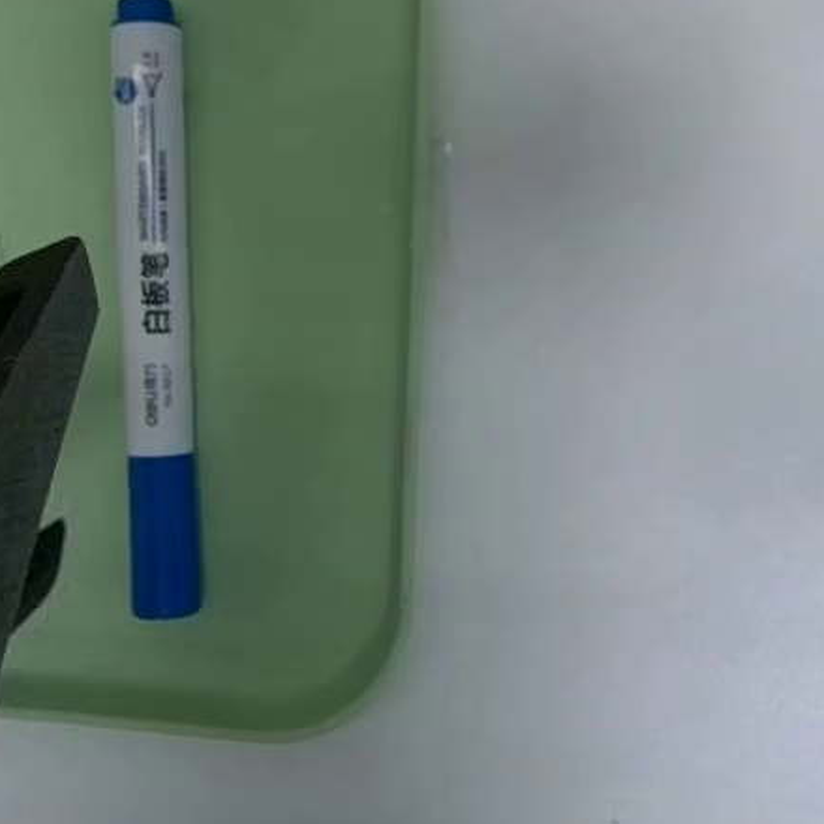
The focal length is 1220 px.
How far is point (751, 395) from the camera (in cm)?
27.9
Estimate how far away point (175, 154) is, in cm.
28.4
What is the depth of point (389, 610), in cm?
28.9
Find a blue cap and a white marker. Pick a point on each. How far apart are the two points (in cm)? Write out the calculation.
Blue cap: at (167, 545), depth ≈ 28.4 cm
White marker: at (151, 132), depth ≈ 28.0 cm
Offset across the image ≈ 9.6 cm
Depth offset = 28.4 − 28.0 = 0.4 cm
Straight-line distance = √(offset across the image² + depth offset²) = √(9.6² + 0.4²) = 9.6 cm
